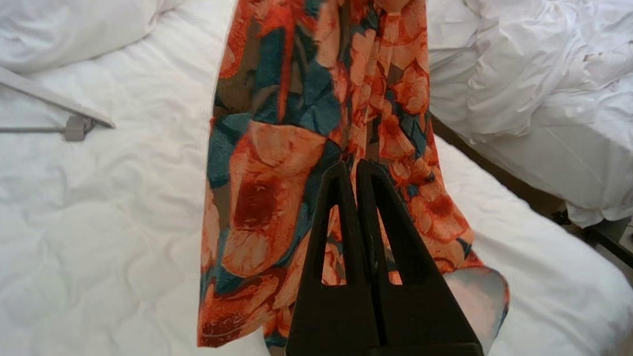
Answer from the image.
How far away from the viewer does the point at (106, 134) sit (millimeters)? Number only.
652

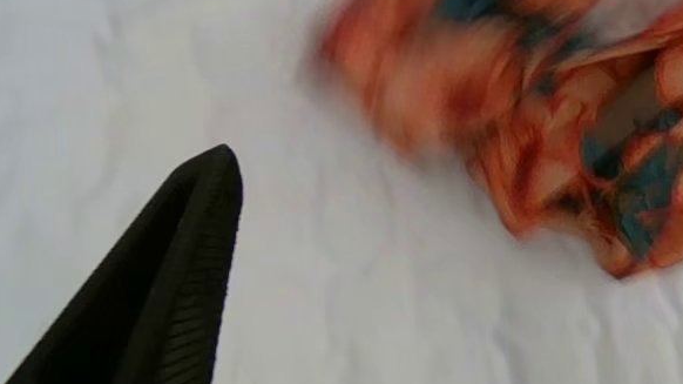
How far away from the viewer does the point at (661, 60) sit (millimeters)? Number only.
380

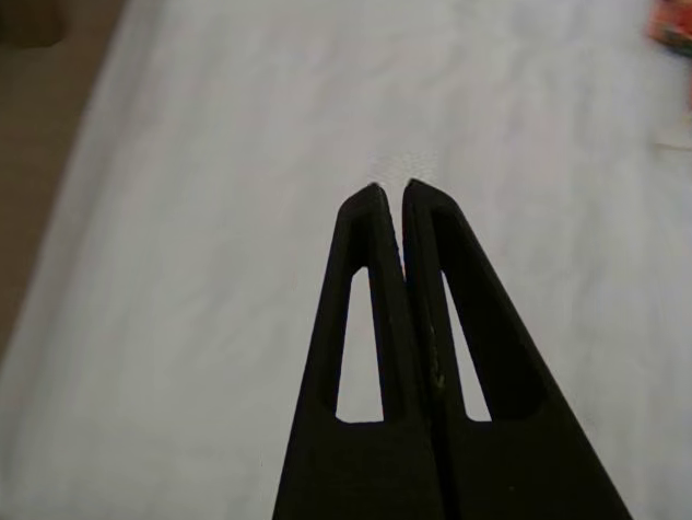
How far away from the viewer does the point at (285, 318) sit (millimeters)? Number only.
588

